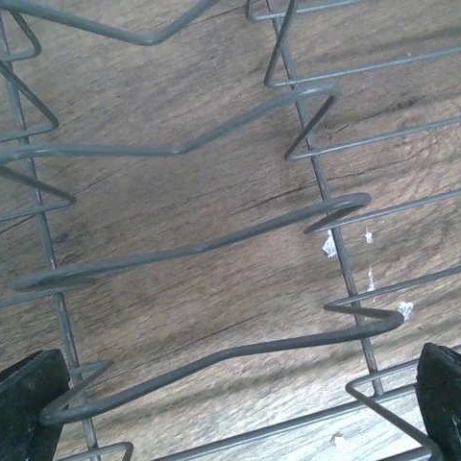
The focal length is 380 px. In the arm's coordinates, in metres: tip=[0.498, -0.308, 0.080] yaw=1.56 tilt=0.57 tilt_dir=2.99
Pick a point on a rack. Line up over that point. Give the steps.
Rack: at (50, 282)
Going straight down, the gripper lands at: (227, 335)
Offset right in the image ≈ -0.073 m
Offset up in the image ≈ 0.023 m
Image right, in the arm's axes = (cos(yaw), sin(yaw)) = (cos(1.56), sin(1.56)) = (0.011, 1.000)
Image up, in the arm's axes = (-sin(yaw), cos(yaw)) = (-1.000, 0.011)
Move = offset right * image right + offset up * image up = -0.073 * (0.011, 1.000) + 0.023 * (-1.000, 0.011) = (-0.024, -0.073) m
Target = tip + move = (0.498, -0.308) + (-0.024, -0.073) = (0.474, -0.381) m
Distance to move = sqrt((-0.024)^2 + (-0.073)^2) = 0.077 m
Lined up already (within 0.02 m)? 0.077 >= 0.02, so no
